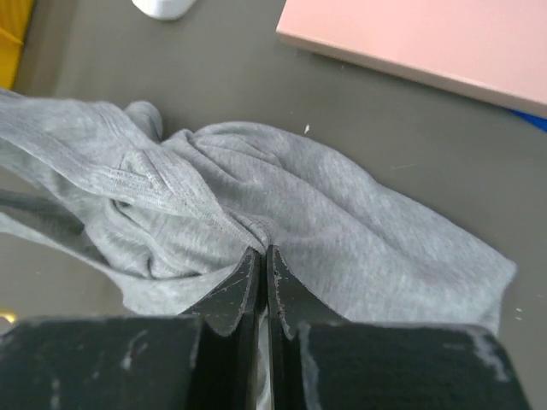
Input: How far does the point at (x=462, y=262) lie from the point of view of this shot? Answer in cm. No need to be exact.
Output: 18cm
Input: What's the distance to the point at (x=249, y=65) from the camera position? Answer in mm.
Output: 258mm
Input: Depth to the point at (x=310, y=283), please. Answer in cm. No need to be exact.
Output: 17cm
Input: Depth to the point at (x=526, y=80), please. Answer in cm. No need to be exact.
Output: 19cm
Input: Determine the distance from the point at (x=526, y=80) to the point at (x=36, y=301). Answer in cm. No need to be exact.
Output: 38cm
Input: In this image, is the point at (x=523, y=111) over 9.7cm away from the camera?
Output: yes
